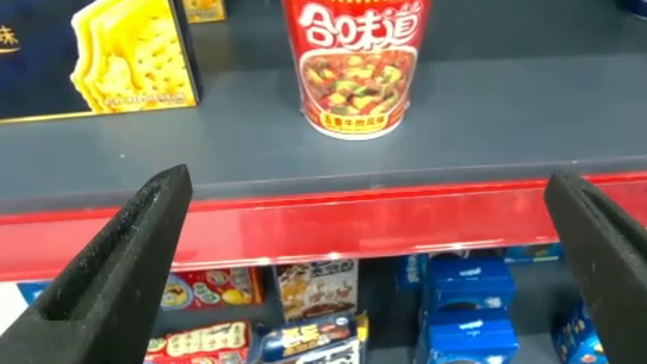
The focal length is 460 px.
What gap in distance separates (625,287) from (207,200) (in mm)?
214

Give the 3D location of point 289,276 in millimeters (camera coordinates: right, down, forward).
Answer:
(-40, 116, 568)

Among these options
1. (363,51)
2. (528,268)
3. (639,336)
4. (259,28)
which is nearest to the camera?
(639,336)

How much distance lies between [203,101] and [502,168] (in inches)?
7.84

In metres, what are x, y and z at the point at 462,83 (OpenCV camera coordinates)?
(0.101, -0.070, 0.339)

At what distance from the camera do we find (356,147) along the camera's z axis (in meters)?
0.284

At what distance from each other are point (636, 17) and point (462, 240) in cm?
30.0

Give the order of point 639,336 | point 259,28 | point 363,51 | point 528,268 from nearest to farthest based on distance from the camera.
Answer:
1. point 639,336
2. point 363,51
3. point 259,28
4. point 528,268

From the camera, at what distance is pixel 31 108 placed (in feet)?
1.015

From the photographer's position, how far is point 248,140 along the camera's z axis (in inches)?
11.49

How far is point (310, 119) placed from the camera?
297mm

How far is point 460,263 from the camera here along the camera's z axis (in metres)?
0.559

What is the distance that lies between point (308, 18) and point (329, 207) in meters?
0.099

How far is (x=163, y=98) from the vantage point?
313mm

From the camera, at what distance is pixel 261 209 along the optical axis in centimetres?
25.8

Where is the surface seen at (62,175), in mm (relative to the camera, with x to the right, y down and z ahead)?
(-150, -3, 274)

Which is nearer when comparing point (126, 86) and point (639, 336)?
point (639, 336)

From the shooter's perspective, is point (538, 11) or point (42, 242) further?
point (538, 11)

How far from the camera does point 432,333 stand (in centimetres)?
50.2

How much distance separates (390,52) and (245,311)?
19.78 inches

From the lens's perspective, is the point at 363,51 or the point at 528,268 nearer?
the point at 363,51

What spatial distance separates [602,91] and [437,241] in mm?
172

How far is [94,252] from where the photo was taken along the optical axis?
0.091 meters
